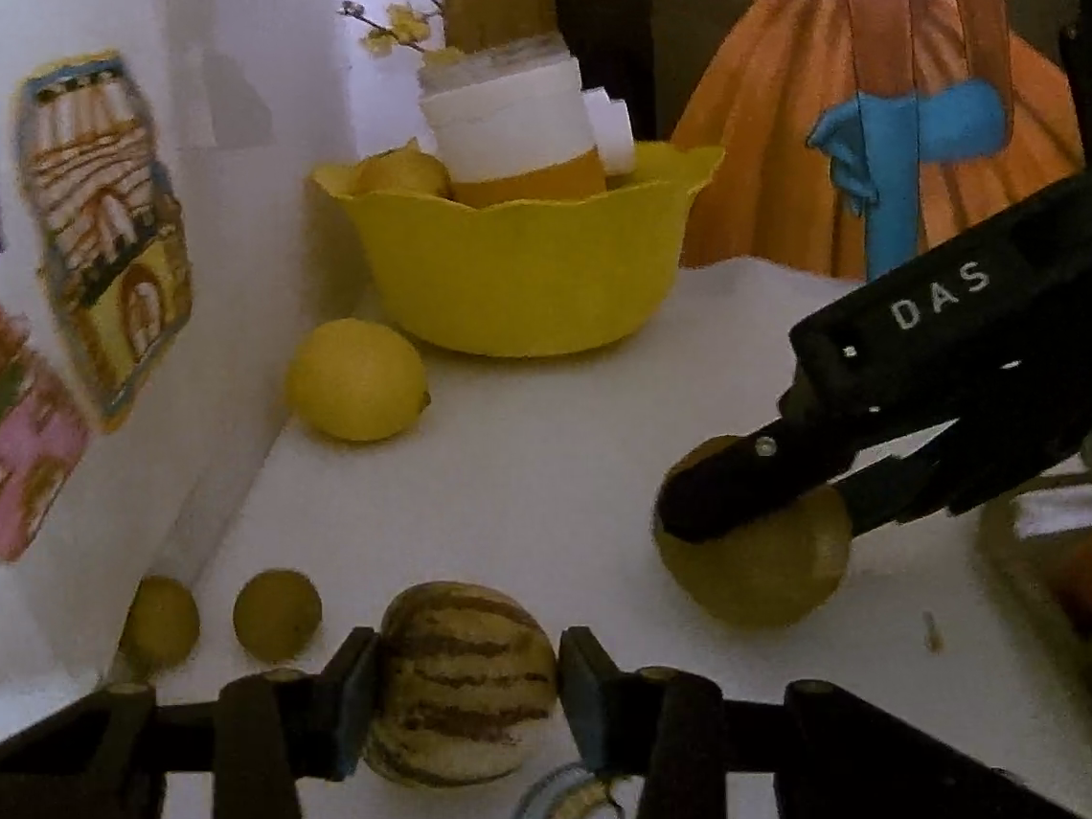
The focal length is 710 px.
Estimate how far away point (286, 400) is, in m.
0.324
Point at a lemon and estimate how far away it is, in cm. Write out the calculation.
Position in the image: (355, 379)
Edge pixels: (284, 392), (426, 371)
Apparent size = sqrt((426 - 284)^2 + (392 - 371)^2) = 144 px
Real size ≈ 6.5 cm
Distance from the camera = focal length * real size / apparent size = 710 * 6.5 / 144 = 32.0 cm
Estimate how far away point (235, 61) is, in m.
0.268
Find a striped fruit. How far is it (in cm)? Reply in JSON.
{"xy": [461, 686], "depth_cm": 13.6}
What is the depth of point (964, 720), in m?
0.168
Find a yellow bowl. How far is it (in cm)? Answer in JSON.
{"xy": [521, 269], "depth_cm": 31.4}
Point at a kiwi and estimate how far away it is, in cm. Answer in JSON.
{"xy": [751, 566], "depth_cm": 17.7}
